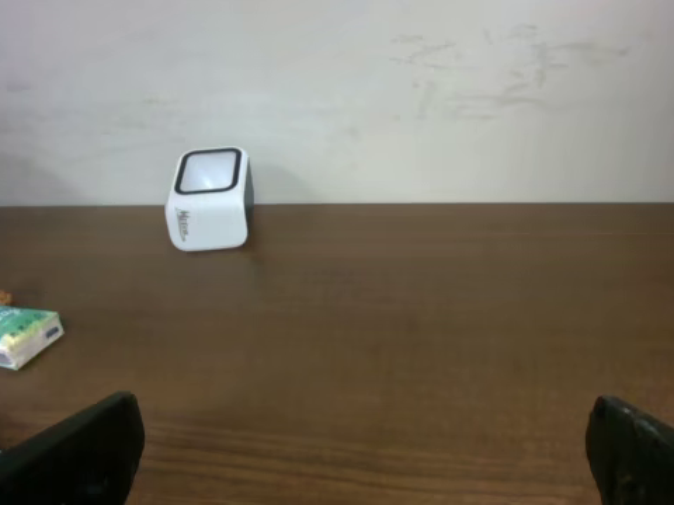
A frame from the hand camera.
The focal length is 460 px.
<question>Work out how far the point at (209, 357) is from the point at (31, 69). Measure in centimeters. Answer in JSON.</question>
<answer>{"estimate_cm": 50.6}</answer>
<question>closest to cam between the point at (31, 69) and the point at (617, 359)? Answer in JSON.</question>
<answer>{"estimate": "point at (617, 359)"}</answer>
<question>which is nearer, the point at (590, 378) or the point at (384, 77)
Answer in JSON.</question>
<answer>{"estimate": "point at (590, 378)"}</answer>
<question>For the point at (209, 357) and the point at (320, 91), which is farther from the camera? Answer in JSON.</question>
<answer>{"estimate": "point at (320, 91)"}</answer>
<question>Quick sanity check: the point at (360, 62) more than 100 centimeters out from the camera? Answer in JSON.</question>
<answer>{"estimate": false}</answer>
